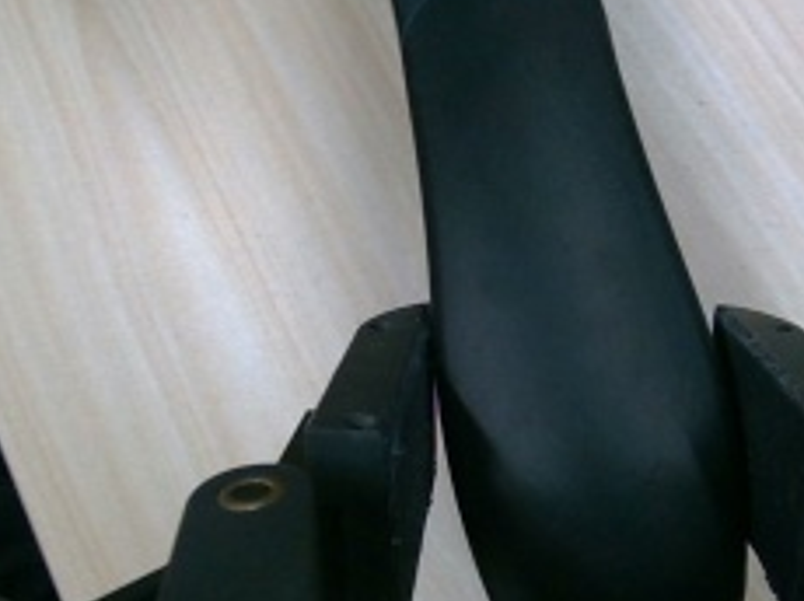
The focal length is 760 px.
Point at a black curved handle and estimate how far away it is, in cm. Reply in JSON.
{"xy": [596, 469], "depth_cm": 8.8}
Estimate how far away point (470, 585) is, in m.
0.178
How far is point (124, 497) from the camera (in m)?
0.188
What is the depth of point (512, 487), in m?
0.090
